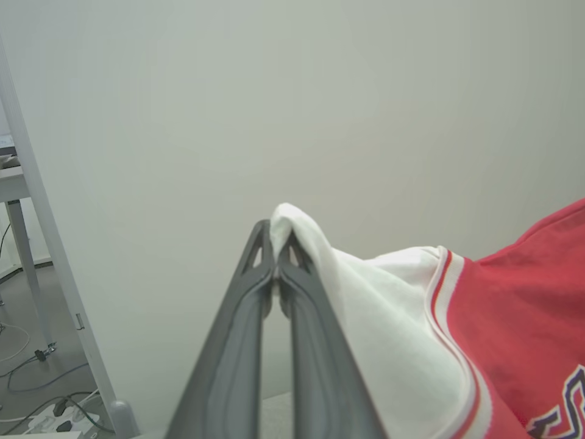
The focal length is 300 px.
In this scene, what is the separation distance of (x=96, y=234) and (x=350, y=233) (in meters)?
0.49

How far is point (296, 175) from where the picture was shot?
563mm

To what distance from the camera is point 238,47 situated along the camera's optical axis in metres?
0.49

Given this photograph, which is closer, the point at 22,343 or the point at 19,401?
the point at 19,401

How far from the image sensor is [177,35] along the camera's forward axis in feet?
1.54

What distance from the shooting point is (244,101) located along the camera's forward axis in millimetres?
516

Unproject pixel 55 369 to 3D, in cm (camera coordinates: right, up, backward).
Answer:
(-97.8, -62.8, -112.8)

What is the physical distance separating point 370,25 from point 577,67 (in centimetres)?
46.6

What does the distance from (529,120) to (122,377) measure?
1000 millimetres

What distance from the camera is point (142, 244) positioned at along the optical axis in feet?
1.75

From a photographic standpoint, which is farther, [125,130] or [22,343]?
[22,343]

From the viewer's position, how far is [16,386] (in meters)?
1.05

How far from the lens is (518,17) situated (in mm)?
583

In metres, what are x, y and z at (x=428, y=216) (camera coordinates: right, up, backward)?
(0.277, 0.007, -0.636)

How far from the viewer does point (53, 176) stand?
1.561 feet

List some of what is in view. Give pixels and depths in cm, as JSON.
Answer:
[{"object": "pale wall", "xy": [299, 110], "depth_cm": 53.9}]

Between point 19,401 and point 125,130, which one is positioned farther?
point 19,401

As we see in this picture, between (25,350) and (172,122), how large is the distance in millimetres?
1558
